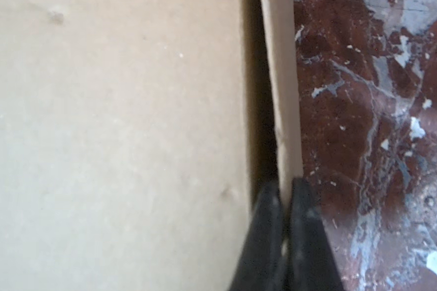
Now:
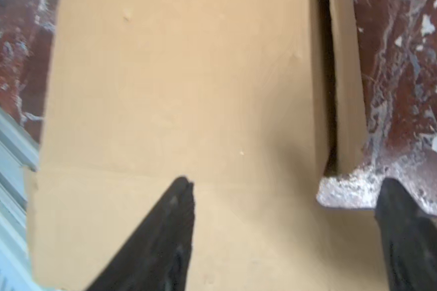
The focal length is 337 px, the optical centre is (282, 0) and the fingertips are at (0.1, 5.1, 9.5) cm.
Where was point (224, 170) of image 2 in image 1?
out of view
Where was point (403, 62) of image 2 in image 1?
[391, 168]
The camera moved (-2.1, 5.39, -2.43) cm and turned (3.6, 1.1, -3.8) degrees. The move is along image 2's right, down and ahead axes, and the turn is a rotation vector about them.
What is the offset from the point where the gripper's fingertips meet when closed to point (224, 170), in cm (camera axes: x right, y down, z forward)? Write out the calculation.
In image 1: out of view, so can't triangulate
Depth ≈ 14.0 cm
Right of the camera ≈ -2.4 cm
Down from the camera ≈ 6.6 cm
Offset = (right, down, depth) - fingertips = (-2.4, 6.6, 14.0) - (0.1, 5.1, 9.5) = (-2.5, 1.5, 4.5) cm
If I closed now, would that point be between the fingertips? no
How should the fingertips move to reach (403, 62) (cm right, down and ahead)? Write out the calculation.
In image 1: (391, 168)
Lens distortion: small
Without the rotation = (391, 168) rotated by (-3.6, -1.1, 3.8) degrees = (375, 201)
Disparity in y = 201 - 62 = 139 px
Pixels from centre = 201 - 0 = 201 px
Depth = (focal length · move down - pixels from centre · move ahead) / disparity = (337 · 5.39 - 201 · (-2.43)) / 139 = (1816.43 - (-488.43)) / 139 = 2304.86 / 139 = 16.6 cm
Right of the camera ≈ 6.0 cm
Down from the camera ≈ 2.8 cm
Offset = (right, down, depth) - fingertips = (6.0, 2.8, 16.6) - (0.1, 5.1, 9.5) = (5.9, -2.3, 7.1) cm
If I closed now, would that point be between the fingertips? no
